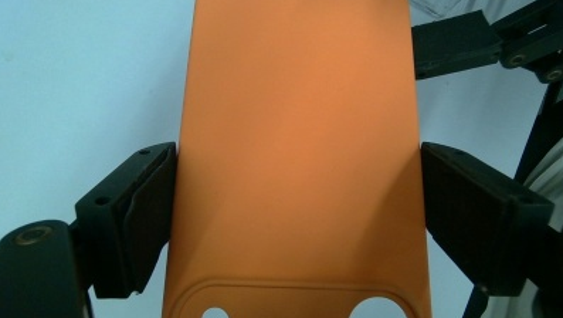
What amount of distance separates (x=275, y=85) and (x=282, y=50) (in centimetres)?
1.2

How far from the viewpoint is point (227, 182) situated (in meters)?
0.086

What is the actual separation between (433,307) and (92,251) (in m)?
0.224

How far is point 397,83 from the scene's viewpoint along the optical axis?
93 mm

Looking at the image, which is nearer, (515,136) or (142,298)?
(142,298)

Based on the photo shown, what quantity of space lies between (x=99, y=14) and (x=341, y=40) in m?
0.200

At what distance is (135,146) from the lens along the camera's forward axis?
0.673 ft

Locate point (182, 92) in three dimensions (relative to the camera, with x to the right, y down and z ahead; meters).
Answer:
(-0.069, -0.046, 0.214)

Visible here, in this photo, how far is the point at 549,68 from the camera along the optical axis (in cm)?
12.8

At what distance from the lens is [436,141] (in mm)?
231

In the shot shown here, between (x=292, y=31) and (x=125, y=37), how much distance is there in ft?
0.562

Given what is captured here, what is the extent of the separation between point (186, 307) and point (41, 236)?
0.125 feet

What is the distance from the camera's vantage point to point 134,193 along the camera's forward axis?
6.9 cm

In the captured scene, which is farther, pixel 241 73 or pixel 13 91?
pixel 13 91

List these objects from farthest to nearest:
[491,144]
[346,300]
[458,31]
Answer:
[491,144], [458,31], [346,300]

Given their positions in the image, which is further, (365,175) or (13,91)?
(13,91)

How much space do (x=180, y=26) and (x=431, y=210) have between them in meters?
0.207

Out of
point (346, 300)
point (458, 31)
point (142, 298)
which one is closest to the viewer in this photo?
point (346, 300)

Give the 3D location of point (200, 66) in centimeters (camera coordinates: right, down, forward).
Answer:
(-2.5, -2.8, 9.3)

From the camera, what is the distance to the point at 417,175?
3.49 inches

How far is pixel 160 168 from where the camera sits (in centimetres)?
8.1

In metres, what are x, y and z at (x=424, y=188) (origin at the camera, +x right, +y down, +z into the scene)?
(0.042, 0.008, 0.090)

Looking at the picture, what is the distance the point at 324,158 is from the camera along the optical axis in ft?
0.288
